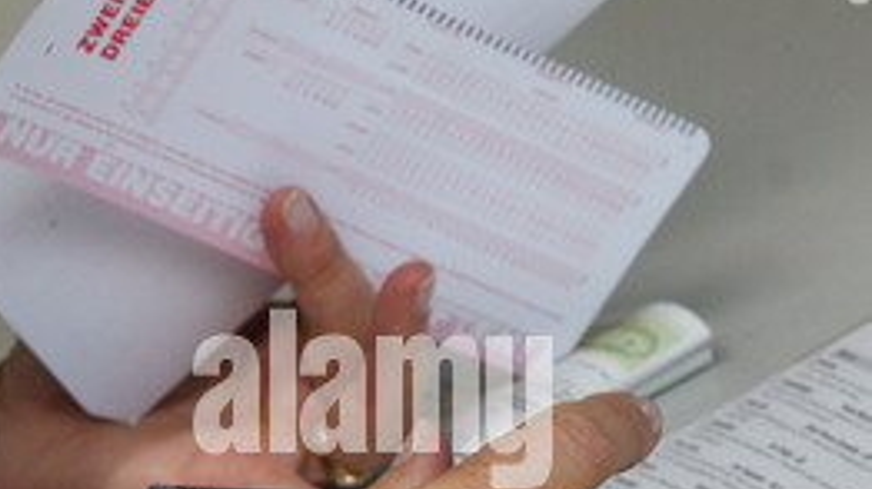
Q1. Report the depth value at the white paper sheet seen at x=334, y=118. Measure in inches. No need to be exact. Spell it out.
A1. thirty-three inches

